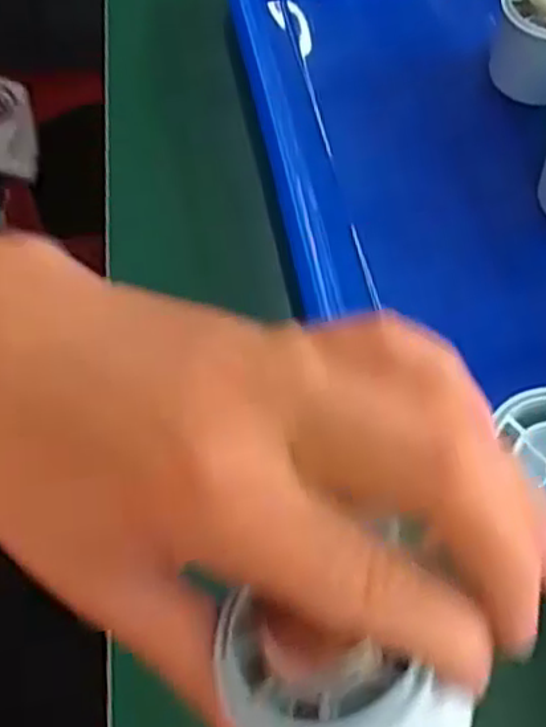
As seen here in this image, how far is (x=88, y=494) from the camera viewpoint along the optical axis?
18.6cm

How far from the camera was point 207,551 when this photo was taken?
7.23 inches

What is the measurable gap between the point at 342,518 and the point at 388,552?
0.013 metres

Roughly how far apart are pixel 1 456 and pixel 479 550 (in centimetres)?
10.8

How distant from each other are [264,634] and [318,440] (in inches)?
2.39

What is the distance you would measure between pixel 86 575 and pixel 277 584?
0.149ft

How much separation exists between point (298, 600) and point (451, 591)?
0.033 meters

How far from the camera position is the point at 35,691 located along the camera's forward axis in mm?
494

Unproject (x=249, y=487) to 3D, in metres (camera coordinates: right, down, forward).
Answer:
(-0.004, 0.024, 0.174)

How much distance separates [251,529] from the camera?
17.7cm

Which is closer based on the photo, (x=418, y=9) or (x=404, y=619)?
(x=404, y=619)

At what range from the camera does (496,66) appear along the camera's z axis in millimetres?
413

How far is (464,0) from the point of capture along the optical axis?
46.1 cm

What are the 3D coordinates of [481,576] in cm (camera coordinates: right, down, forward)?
(4.5, 4.5, 18.0)

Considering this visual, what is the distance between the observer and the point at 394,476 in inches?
6.91

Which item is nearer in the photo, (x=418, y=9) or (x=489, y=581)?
(x=489, y=581)

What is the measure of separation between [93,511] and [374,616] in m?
0.064

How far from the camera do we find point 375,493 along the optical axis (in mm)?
176

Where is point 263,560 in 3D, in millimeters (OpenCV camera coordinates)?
(-1, 40, 181)

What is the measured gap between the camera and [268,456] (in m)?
0.178
